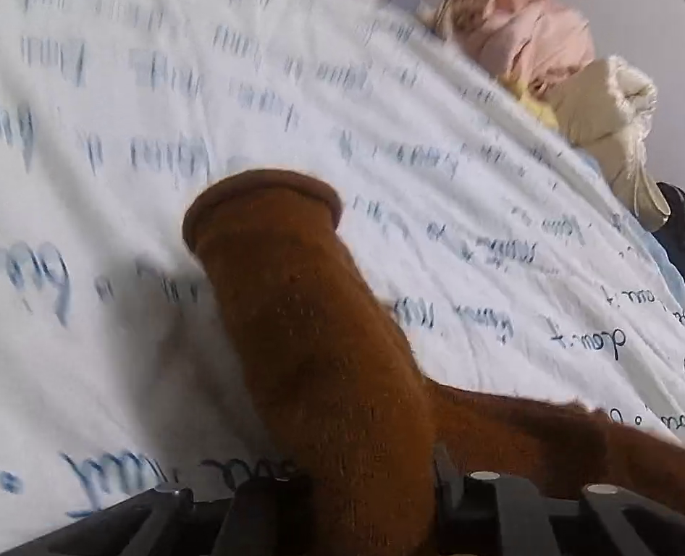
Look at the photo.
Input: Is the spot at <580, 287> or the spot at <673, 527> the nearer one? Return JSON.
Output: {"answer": "spot at <673, 527>"}
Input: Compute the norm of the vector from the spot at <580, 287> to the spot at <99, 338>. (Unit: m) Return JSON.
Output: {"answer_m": 0.311}
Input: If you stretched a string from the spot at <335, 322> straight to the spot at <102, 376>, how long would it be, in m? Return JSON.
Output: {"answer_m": 0.066}
